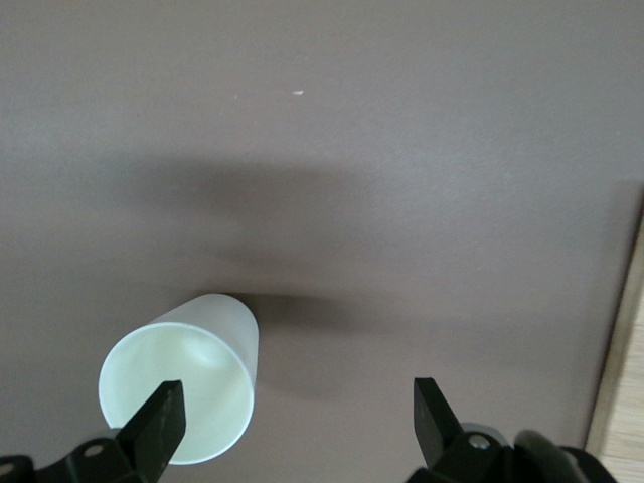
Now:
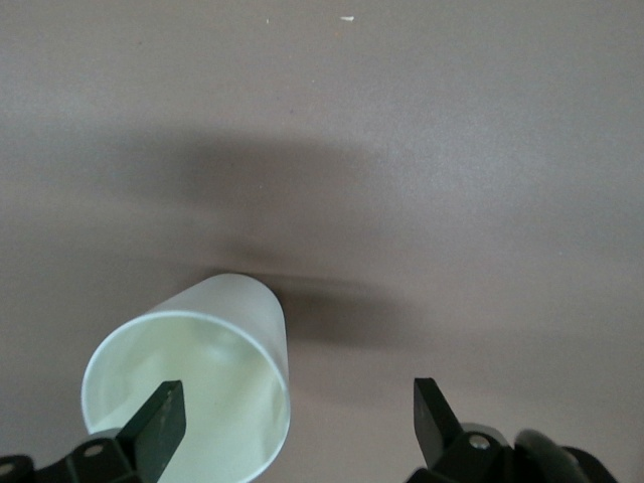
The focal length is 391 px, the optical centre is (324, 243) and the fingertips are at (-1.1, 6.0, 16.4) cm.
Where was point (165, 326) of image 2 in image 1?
[164, 335]
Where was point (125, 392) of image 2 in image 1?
[129, 392]
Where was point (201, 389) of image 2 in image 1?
[190, 388]
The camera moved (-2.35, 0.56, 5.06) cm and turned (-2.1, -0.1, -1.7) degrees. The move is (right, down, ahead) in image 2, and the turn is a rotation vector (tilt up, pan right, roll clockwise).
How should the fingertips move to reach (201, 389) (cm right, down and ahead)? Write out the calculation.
In image 1: (190, 388)
Lens distortion: small
Without the rotation = (190, 388) rotated by (2.1, 0.1, 1.7) degrees = (188, 368)
Disparity in y = 368 − 389 = -21 px
Pixels from centre = 368 − 243 = 125 px
Depth = (focal length × move down − pixels from centre × move ahead) ÷ disparity = (391 × 0.56 − 125 × 5.06) ÷ (-21) = (218.96 − 632.5) ÷ (-21) = -413.54 ÷ (-21) = 19.7 cm
Right of the camera = (x − centre x) × depth ÷ focal length = (201 − 324) × 19.7 ÷ 391 = -6.2 cm
Down from the camera = (y − centre y) × depth ÷ focal length = (389 − 243) × 19.7 ÷ 391 = 7.4 cm
Offset = (right, down, depth) − fingertips = (-6.2, 7.4, 19.7) − (-1.1, 6.0, 16.4) = (-5.1, 1.4, 3.3) cm
Would the fingertips close on that exact spot? no
